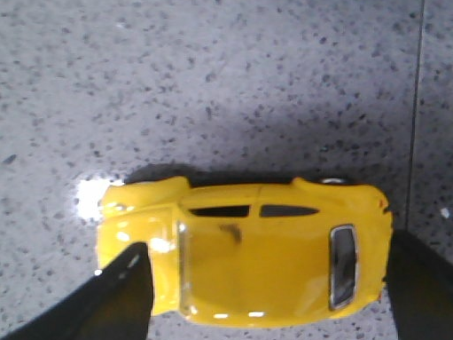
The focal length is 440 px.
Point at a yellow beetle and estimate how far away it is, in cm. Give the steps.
Location: (263, 256)
Opposite edges: (243, 327), (244, 184)
Apparent span = √((244 − 243)² + (327 − 184)²) = 143 px
Real span ≈ 4.6 cm
Distance from the camera = focal length × real span ÷ apparent span = 440 × 4.6 ÷ 143 = 14.2 cm
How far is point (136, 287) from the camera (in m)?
0.099
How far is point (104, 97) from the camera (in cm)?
16.7
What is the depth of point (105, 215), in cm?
15.1
